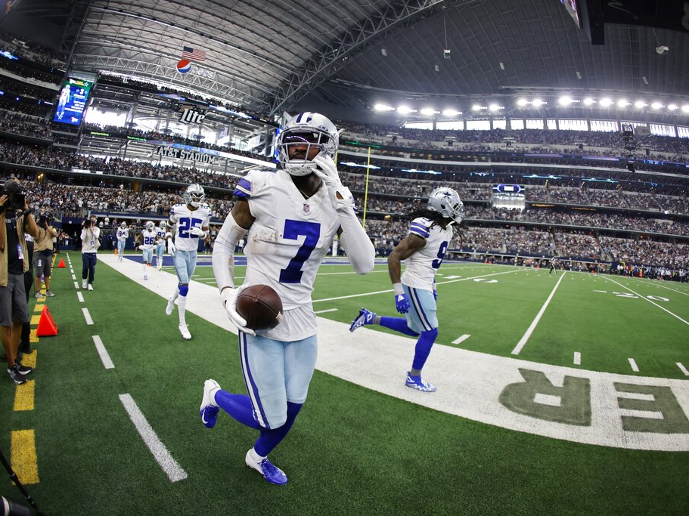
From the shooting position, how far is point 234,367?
16.1 ft

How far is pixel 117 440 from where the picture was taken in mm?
3010

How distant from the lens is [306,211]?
2527mm

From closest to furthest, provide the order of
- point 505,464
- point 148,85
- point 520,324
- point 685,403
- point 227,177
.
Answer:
point 505,464
point 685,403
point 520,324
point 148,85
point 227,177

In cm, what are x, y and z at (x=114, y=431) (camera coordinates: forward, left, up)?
(315, 203, -153)

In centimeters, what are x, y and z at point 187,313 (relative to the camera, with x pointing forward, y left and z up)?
(796, 349, -123)

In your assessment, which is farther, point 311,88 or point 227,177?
point 227,177

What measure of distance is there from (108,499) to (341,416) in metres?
2.04

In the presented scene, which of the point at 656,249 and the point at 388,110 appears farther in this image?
the point at 388,110

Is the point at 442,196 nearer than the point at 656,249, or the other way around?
the point at 442,196

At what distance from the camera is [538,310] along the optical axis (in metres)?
12.1

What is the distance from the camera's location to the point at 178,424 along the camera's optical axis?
3318 millimetres

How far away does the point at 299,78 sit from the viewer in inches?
1607

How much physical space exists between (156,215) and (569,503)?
39.0 metres

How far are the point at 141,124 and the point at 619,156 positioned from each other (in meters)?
73.3

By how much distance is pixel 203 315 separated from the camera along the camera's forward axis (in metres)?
7.84

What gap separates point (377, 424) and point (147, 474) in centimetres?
202

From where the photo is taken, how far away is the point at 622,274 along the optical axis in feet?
152

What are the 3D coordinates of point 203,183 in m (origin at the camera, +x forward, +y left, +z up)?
(46.22, 18.22, 9.68)

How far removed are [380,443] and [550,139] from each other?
71.7 m

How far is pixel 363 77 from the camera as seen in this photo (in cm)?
4925

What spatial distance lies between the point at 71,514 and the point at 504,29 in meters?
47.7

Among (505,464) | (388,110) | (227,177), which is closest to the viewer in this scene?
(505,464)
